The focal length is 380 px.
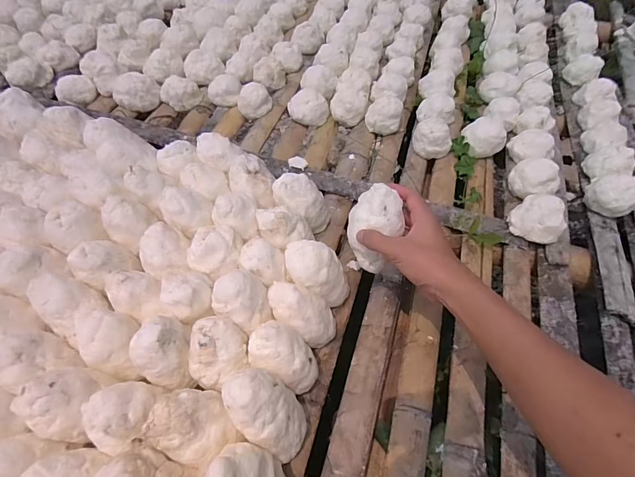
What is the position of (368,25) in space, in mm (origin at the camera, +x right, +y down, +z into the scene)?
(122, -515, 929)

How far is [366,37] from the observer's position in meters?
0.864

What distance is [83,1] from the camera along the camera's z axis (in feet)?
3.144

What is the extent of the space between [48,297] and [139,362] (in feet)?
0.469

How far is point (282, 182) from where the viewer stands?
55.9cm

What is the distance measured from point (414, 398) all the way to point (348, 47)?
74.5cm

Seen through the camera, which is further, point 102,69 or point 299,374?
point 102,69

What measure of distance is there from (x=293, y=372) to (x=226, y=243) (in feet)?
0.599

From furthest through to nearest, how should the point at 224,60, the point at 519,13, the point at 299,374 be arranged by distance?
1. the point at 519,13
2. the point at 224,60
3. the point at 299,374

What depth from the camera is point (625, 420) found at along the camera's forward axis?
0.875 ft

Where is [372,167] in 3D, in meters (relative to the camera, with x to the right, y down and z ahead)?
(0.100, -0.130, 0.701)

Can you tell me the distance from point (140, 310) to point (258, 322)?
0.150 metres

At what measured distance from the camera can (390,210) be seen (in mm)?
459

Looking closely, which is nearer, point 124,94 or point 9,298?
point 9,298

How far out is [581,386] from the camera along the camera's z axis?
29.3cm

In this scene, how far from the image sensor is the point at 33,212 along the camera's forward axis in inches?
20.67

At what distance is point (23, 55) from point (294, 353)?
901 mm

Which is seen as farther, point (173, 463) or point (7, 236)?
point (7, 236)

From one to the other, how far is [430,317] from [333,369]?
0.151 m

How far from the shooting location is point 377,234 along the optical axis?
44.2 centimetres

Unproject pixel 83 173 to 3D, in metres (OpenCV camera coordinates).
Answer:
(-0.339, -0.094, 0.557)

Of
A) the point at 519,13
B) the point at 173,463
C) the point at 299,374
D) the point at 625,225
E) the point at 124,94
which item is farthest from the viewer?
the point at 519,13

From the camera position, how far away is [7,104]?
0.652 m
